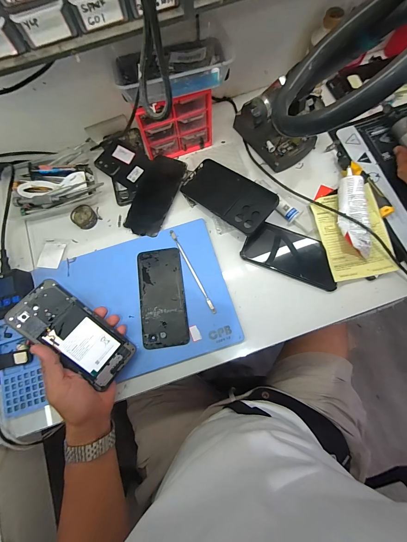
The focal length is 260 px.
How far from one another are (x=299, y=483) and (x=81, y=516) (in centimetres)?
28.3

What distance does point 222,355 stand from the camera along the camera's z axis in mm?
412

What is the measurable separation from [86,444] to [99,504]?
0.08m

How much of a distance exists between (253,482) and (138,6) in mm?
536

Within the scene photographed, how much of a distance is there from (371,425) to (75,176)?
137.6 cm

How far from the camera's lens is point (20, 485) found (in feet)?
1.40

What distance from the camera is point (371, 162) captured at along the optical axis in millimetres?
481

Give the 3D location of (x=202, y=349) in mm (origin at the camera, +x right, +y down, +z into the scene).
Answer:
(-2, 123, 409)

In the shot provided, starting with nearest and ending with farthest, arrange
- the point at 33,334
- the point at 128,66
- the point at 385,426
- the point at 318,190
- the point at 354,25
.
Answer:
the point at 354,25 < the point at 33,334 < the point at 128,66 < the point at 318,190 < the point at 385,426

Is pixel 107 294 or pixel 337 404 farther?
pixel 337 404

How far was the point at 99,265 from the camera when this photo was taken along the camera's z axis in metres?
0.45

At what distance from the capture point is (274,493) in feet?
0.96

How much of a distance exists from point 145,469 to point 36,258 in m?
0.45

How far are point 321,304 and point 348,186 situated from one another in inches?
7.80

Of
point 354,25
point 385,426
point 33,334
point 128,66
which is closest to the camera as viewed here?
point 354,25

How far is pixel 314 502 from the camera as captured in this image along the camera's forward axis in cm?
27.2

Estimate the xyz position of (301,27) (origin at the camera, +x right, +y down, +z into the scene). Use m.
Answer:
(0.179, -0.447, 0.478)

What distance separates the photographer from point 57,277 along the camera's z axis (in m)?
0.44

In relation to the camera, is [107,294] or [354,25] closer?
[354,25]

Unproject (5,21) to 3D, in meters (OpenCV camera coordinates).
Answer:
(-0.184, -0.232, 0.243)

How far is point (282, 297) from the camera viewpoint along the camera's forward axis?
16.80 inches

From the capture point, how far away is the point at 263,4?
0.47 m

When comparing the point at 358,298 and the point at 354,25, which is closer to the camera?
the point at 354,25
